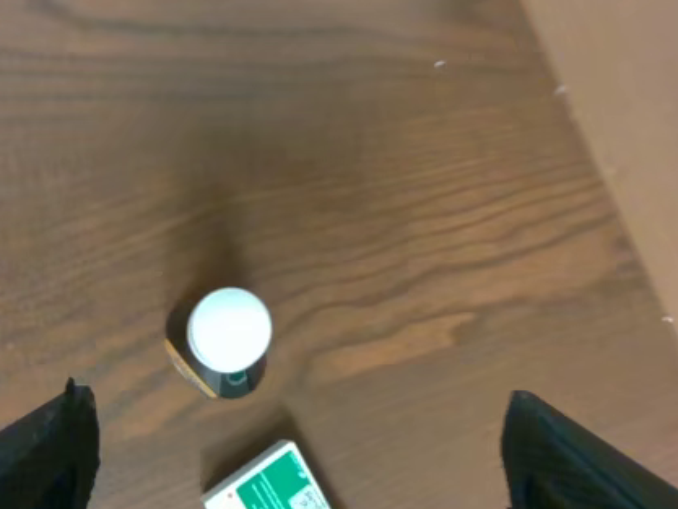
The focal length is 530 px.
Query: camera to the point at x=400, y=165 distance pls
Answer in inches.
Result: 14.7
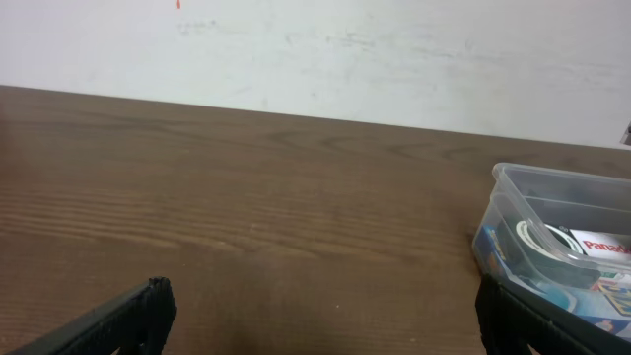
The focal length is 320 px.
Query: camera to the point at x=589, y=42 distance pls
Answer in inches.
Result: 21.2
